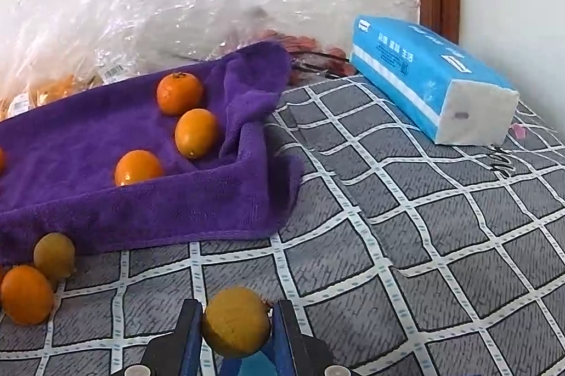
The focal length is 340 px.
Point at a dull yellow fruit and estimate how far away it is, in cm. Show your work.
Position in the image: (237, 328)
Endpoints: (236, 286), (236, 358)
Size in the image = 358 − 286 = 72 px
Real size ≈ 2.5 cm
Distance from the camera = focal length × real size ÷ size in the image = 340 × 2.5 ÷ 72 = 11.8 cm
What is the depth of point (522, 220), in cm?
14.8
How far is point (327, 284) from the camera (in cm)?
14.6
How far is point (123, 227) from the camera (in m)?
0.178
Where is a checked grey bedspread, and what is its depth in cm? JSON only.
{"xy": [423, 246], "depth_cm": 15.1}
